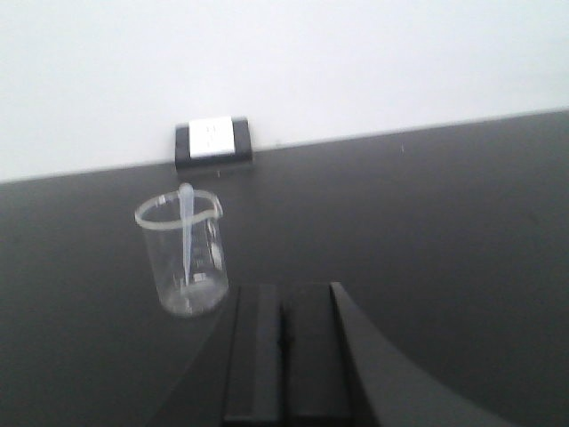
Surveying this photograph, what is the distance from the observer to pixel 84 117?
0.869 metres

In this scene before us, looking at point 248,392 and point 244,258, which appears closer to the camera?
point 248,392

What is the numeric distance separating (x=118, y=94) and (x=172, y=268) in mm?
575

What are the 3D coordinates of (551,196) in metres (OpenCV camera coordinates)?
(0.335, -0.006, 0.553)

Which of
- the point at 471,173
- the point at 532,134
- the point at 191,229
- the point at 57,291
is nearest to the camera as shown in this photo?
the point at 191,229

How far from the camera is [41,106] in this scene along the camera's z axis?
0.854 m

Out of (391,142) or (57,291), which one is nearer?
(57,291)

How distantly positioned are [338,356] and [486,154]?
72.6 centimetres

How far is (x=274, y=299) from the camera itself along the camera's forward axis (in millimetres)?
107

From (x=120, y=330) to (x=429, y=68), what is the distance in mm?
762

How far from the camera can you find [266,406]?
0.074 meters

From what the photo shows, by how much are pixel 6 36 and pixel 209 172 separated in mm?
441

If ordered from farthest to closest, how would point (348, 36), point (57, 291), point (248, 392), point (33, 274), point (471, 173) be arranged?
point (348, 36)
point (471, 173)
point (33, 274)
point (57, 291)
point (248, 392)

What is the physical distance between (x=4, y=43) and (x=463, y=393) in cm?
91.4

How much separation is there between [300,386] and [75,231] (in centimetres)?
63.6

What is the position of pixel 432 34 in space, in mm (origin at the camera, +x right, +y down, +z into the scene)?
(291, -327, 865)

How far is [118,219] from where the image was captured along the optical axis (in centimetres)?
66.2

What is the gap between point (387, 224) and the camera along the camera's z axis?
54.1 centimetres

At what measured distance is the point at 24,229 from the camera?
2.184 feet

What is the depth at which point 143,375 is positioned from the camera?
353 millimetres

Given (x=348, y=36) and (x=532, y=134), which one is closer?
(x=532, y=134)

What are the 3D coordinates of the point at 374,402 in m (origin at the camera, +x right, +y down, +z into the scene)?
(0.014, 0.031, 0.068)

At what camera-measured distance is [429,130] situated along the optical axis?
35.59 inches
